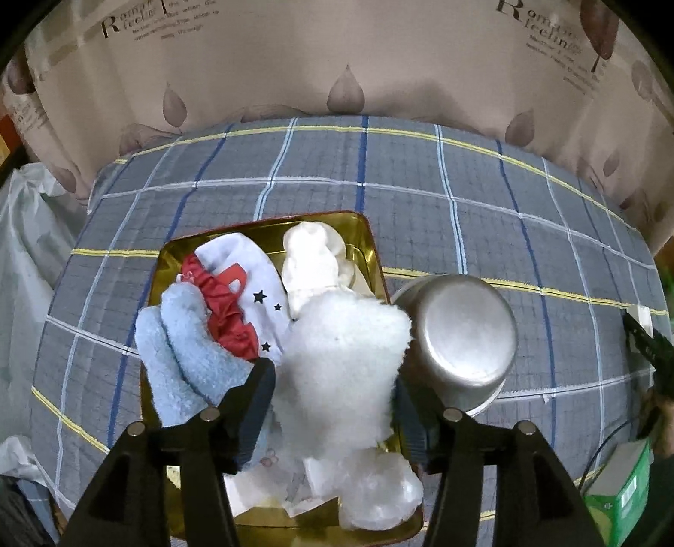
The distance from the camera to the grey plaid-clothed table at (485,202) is 0.281 m.
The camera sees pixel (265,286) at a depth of 0.158 m.
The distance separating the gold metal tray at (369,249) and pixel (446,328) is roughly 0.078 m.
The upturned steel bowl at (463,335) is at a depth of 0.162 m.
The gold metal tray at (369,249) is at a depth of 0.191 m.
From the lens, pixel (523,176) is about 0.310 m away.
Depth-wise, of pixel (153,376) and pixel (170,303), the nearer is pixel (153,376).
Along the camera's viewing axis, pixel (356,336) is 0.113 m out.
